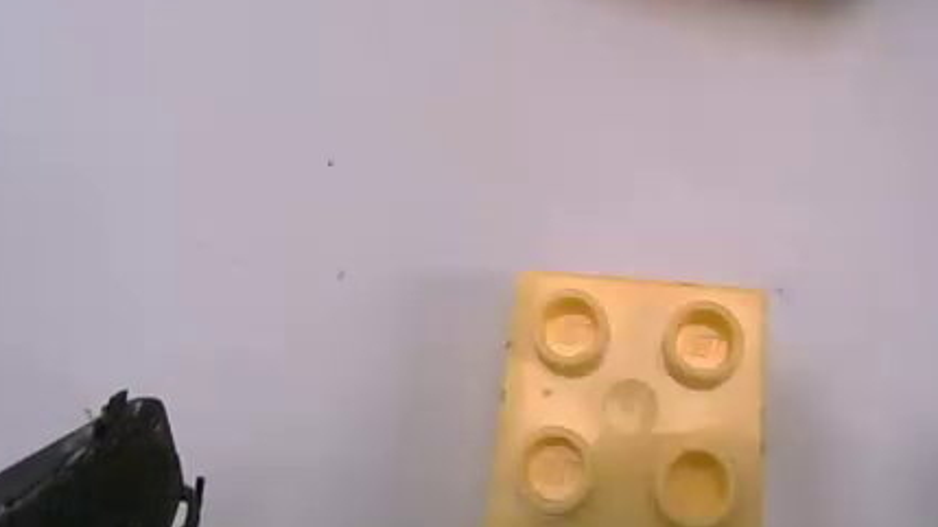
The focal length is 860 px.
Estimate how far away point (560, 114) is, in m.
0.15
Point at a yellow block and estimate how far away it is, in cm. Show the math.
Pixel: (624, 508)
Edges: (496, 464), (762, 466)
Span in pixels = sqrt((762 - 496)^2 + (466 - 464)^2) = 266 px
Actual span: about 3.1 cm
Distance from the camera = focal length * actual span / span in pixels = 860 * 3.1 / 266 = 10.0 cm
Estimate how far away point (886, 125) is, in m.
0.14
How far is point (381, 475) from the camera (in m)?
0.12
